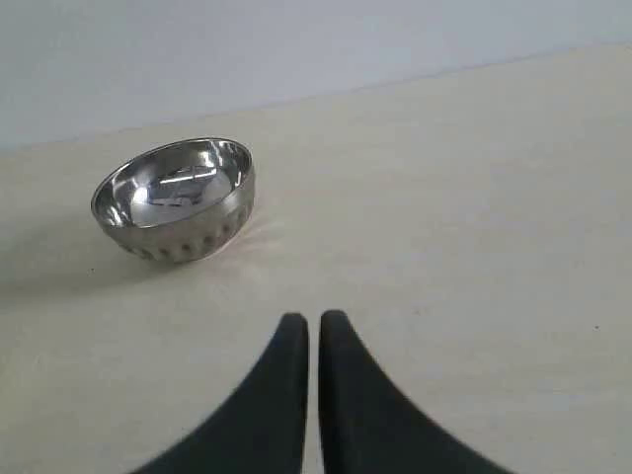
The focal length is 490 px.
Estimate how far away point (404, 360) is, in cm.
31.0
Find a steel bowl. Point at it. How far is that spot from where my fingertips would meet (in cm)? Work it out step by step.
Where the fingertips would meet: pixel (312, 346), depth ≈ 12.0 cm
Steel bowl: pixel (179, 199), depth ≈ 46.3 cm
Ahead = object depth - fingertip depth = 46.3 - 12.0 = 34.3 cm
Right of the fingertips ≈ -12.8 cm
Down from the fingertips ≈ -4.8 cm
Distance = √(ahead² + right² + down²) = √(34.3² + (-12.8)² + (-4.8)²) = 36.9 cm
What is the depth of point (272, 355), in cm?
9.3
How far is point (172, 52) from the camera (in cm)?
62.1
